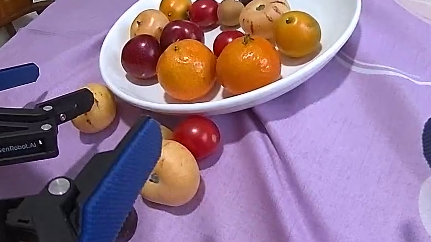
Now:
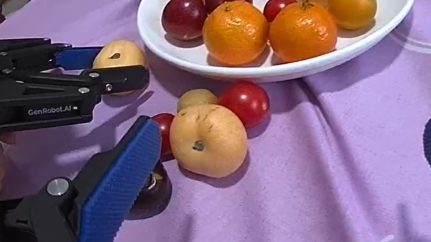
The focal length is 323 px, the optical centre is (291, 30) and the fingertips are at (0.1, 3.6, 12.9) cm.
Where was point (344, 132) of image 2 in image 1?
[290, 158]
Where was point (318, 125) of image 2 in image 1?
[265, 153]
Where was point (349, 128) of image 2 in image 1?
[294, 154]
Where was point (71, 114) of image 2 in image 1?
[36, 151]
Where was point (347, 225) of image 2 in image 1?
out of view
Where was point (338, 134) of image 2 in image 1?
[285, 160]
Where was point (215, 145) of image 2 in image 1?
[168, 177]
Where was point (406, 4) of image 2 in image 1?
[348, 28]
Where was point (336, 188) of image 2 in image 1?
[281, 211]
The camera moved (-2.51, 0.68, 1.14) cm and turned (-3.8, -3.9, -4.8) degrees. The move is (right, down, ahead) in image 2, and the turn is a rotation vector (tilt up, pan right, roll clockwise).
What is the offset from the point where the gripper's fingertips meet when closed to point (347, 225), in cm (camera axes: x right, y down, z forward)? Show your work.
Match in image 1: out of view, so can't triangulate
Depth by eye ≈ 13.2 cm
Right of the camera ≈ 2.7 cm
Down from the camera ≈ 9.3 cm
Offset = (right, down, depth) − fingertips = (2.7, 9.3, 13.2) − (0.1, 3.6, 12.9) = (2.6, 5.7, 0.3) cm
Between the fingers? no
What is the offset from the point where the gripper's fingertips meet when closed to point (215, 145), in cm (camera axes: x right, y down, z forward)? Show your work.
Match in image 1: (168, 177)
Lens distortion: too large to triangulate
Depth by eye ≈ 15.7 cm
Right of the camera ≈ -4.0 cm
Down from the camera ≈ 6.0 cm
Offset = (right, down, depth) − fingertips = (-4.0, 6.0, 15.7) − (0.1, 3.6, 12.9) = (-4.1, 2.4, 2.8) cm
Between the fingers? no
